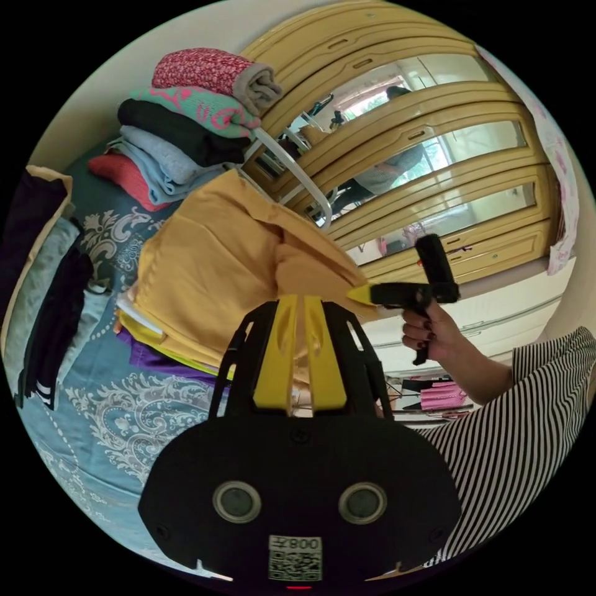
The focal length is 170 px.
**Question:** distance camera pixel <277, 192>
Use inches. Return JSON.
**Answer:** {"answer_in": 40.6}

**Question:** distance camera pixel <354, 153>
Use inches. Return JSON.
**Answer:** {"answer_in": 28.6}

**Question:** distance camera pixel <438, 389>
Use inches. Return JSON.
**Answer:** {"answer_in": 94.3}

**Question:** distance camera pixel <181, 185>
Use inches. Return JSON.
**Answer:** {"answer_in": 17.6}

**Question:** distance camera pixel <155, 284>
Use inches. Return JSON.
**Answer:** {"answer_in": 8.4}

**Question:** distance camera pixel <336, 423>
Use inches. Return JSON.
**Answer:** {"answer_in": 2.0}

